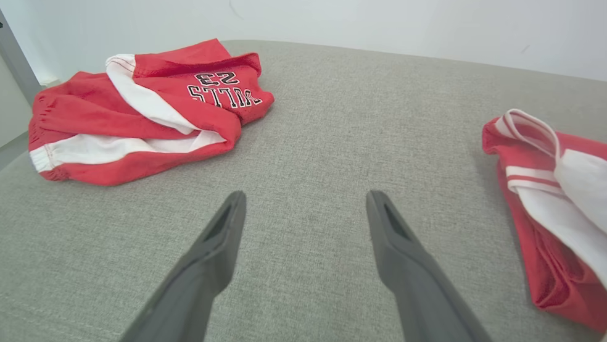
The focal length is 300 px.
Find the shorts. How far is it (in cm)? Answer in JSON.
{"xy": [155, 104], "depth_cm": 23.2}
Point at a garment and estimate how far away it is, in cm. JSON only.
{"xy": [532, 252], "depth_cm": 17.6}
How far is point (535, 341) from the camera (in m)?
0.152
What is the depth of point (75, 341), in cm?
17.1
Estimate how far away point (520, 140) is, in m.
0.199
